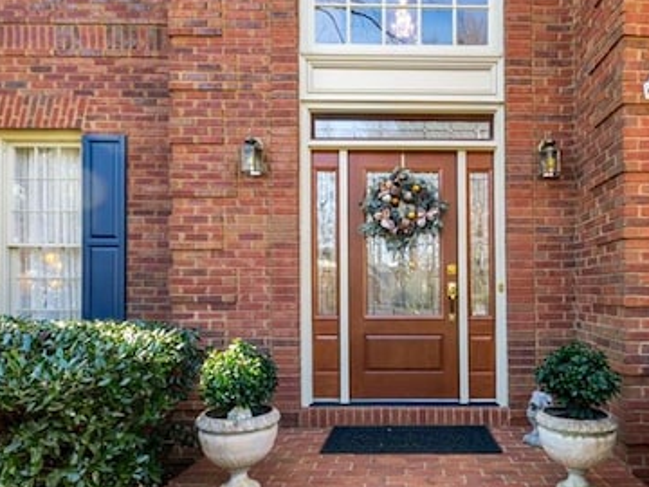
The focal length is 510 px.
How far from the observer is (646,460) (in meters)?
2.76

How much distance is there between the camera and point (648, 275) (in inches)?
113

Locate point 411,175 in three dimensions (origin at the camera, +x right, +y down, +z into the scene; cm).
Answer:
(73, -54, 416)

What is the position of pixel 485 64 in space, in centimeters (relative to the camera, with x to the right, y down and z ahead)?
(130, -142, 406)

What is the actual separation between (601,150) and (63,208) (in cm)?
430

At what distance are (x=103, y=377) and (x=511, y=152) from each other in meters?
3.18

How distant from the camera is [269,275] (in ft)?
13.3

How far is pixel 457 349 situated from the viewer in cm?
403

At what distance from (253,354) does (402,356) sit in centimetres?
156

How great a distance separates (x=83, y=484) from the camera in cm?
250

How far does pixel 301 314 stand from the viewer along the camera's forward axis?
4082 millimetres

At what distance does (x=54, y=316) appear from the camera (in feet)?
15.3

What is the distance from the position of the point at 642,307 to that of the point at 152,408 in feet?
9.47

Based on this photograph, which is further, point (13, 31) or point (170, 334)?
point (13, 31)

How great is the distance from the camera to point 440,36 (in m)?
4.18

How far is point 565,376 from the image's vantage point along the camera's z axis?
252 centimetres

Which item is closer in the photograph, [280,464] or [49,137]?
[280,464]

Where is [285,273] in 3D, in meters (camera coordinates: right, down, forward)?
(-0.27, 0.24, 4.06)

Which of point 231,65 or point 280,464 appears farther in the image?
point 231,65

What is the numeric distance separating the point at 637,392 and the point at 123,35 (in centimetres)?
468

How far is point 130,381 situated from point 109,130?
2.53 metres
